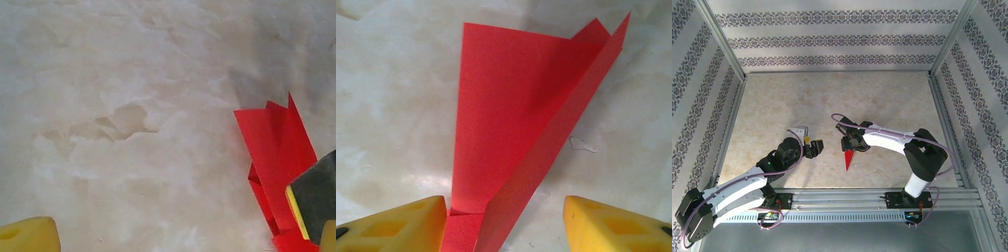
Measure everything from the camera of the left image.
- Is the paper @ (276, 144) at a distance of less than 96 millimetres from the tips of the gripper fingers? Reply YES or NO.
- NO.
